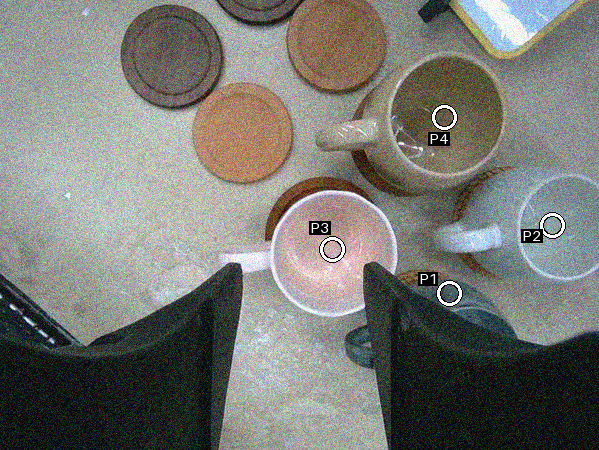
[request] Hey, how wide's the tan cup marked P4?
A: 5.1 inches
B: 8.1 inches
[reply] A
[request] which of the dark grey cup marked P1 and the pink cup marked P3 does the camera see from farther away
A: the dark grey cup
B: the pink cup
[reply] B
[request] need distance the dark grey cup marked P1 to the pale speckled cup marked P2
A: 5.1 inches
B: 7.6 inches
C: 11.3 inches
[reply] A
